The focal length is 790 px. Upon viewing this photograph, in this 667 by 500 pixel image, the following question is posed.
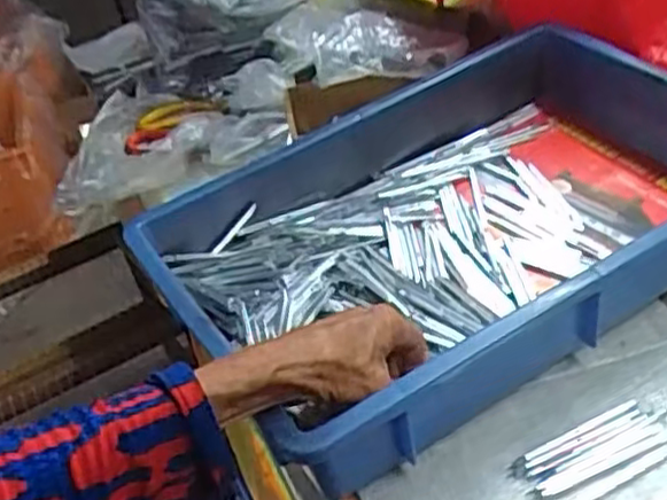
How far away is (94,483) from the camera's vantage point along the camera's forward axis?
14.29 inches

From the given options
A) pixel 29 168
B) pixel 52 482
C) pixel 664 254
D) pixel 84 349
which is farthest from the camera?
pixel 29 168

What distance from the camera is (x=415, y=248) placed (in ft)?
2.030

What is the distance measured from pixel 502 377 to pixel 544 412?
0.044 meters

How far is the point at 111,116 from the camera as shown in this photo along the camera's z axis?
105.7 centimetres

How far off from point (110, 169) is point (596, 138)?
527 mm

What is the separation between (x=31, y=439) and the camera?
0.360 meters

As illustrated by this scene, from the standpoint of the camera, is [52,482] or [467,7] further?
[467,7]

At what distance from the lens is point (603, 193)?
25.64 inches

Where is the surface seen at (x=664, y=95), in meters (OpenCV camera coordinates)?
(0.276, -0.129, 0.648)

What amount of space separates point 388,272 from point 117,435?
28.9 cm

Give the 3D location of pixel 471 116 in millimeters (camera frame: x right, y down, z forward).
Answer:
(129, -125, 734)

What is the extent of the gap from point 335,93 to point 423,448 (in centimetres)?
41.5

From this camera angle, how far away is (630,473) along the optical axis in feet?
1.476

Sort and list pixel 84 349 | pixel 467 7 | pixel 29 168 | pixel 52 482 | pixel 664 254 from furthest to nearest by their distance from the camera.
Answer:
pixel 29 168 > pixel 84 349 > pixel 467 7 > pixel 664 254 > pixel 52 482

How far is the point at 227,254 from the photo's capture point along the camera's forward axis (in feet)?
2.140

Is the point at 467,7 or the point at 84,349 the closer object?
the point at 467,7

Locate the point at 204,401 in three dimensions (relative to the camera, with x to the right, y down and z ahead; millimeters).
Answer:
(-62, 74, 385)

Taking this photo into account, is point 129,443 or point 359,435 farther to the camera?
point 359,435

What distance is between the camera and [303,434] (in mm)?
420

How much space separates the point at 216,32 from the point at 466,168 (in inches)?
19.58

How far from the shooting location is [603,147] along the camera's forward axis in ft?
2.295

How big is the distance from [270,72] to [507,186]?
35.9 cm
